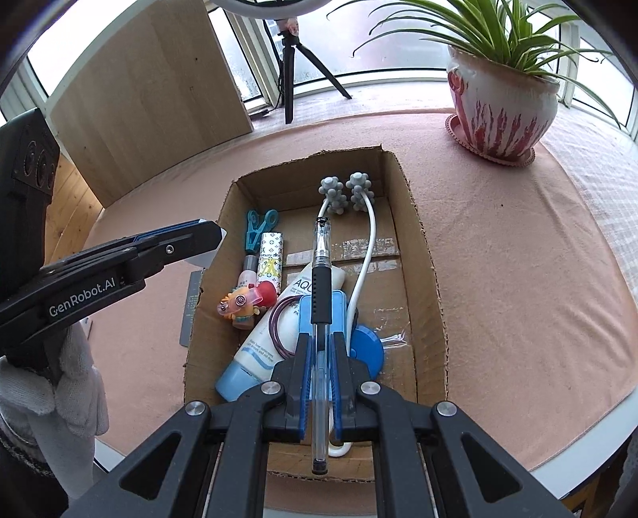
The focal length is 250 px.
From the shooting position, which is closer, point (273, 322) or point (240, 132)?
point (273, 322)

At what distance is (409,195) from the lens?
0.174m

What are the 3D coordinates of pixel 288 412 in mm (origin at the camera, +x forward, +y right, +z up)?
(71, -10, -44)

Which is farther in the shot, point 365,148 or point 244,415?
point 365,148

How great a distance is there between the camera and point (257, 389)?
7.7cm

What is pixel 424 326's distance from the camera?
15.4 cm

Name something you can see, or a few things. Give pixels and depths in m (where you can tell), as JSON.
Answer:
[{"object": "soft white sunscreen tube", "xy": [259, 347], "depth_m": 0.173}, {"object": "flat blue case", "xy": [339, 307], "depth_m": 0.164}, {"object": "bumpy little toy fish", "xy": [243, 307], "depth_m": 0.189}, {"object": "cardboard box", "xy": [430, 279], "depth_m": 0.143}, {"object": "pen", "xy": [321, 287], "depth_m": 0.127}, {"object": "round painted plant pot", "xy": [503, 108]}]

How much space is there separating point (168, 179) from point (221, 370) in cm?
46.3

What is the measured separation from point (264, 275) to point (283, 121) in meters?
0.364

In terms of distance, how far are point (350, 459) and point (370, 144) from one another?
364mm

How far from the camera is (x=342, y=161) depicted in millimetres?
223

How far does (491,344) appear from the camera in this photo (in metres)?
0.165

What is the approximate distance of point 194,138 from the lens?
42.0cm

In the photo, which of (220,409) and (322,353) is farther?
(322,353)

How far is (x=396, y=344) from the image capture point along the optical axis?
0.183m

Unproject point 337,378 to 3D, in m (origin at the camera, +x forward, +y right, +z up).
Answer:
(0.085, 0.006, -0.037)

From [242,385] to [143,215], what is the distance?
0.437 meters

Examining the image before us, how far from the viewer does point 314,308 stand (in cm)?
12.3
